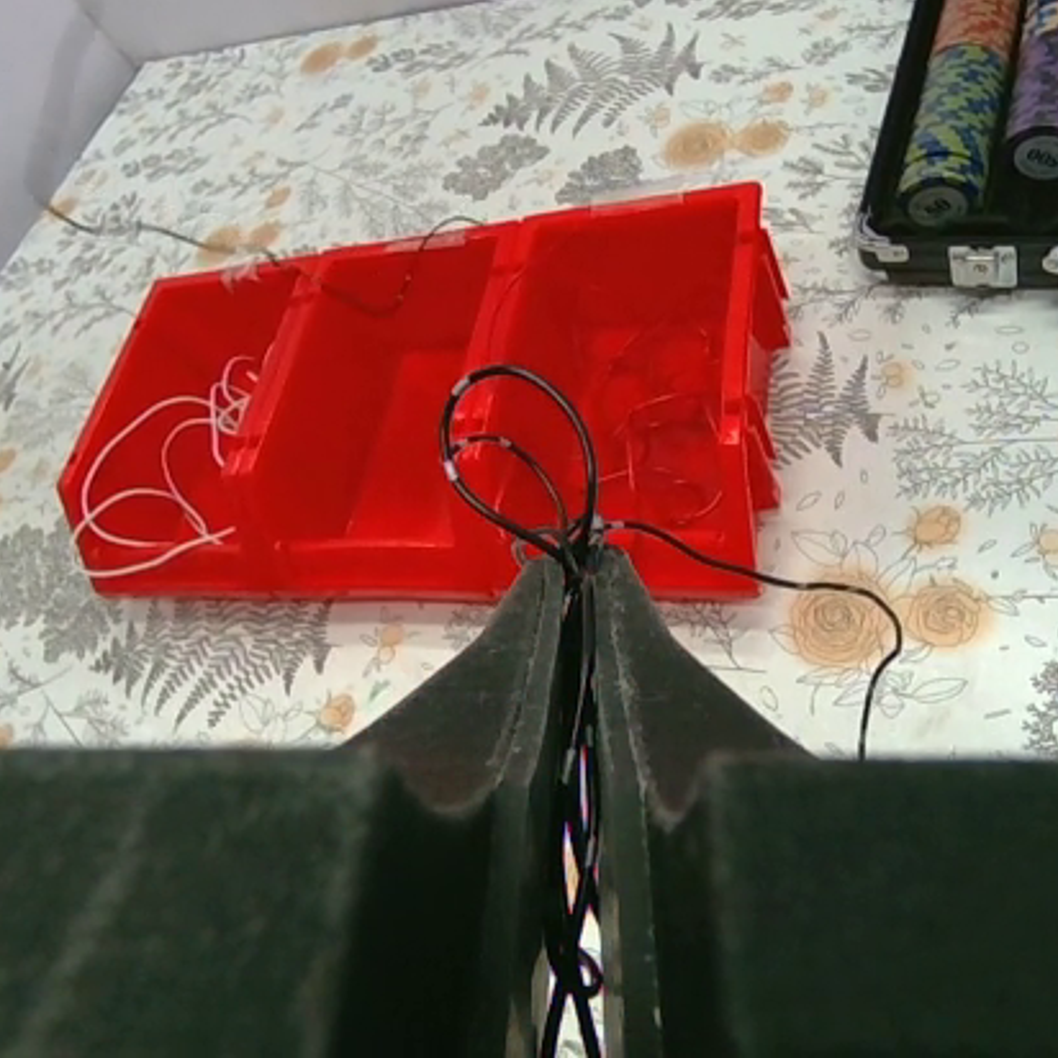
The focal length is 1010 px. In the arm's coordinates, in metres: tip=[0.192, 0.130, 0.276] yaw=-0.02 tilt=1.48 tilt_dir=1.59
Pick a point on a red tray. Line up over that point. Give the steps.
Red tray: at (643, 306)
Spot straight below the gripper: (863, 907)
Offset right in the image ≈ -0.067 m
Offset up in the image ≈ 0.285 m
Image right, in the arm's axes = (cos(yaw), sin(yaw)) = (cos(-0.02), sin(-0.02)) = (1.000, -0.020)
Image up, in the arm's axes = (-sin(yaw), cos(yaw)) = (0.020, 1.000)
Move = offset right · image right + offset up · image up = -0.067 · (1.000, -0.020) + 0.285 · (0.020, 1.000) = (-0.061, 0.286) m
Goal = tip + move = (0.192, 0.130) + (-0.061, 0.286) = (0.131, 0.416) m
Length of the move = √((-0.061)² + 0.286²) = 0.292 m
Lined up before moving (within 0.02 m)? 0.292 ≥ 0.02, so no
